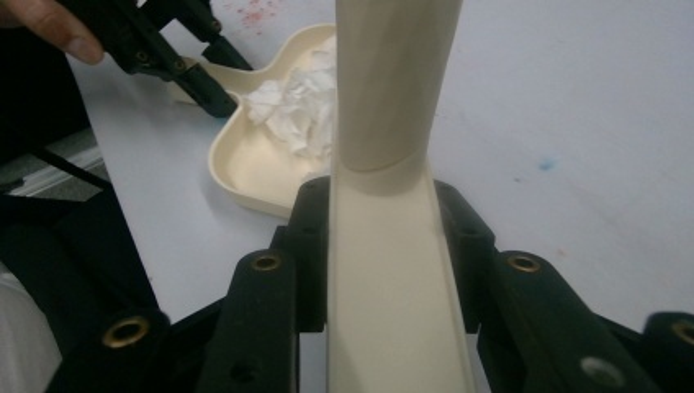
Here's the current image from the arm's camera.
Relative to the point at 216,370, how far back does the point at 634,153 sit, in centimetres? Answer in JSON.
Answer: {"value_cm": 16.9}
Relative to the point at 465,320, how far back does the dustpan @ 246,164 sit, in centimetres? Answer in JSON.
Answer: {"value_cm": 15.1}
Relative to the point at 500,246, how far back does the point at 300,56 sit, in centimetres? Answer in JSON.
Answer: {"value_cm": 9.7}
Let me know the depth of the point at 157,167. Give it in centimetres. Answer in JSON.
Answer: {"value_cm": 23.9}
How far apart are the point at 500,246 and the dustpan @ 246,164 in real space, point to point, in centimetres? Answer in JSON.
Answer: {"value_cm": 15.9}
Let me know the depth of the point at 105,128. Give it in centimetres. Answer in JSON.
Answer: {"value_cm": 26.6}
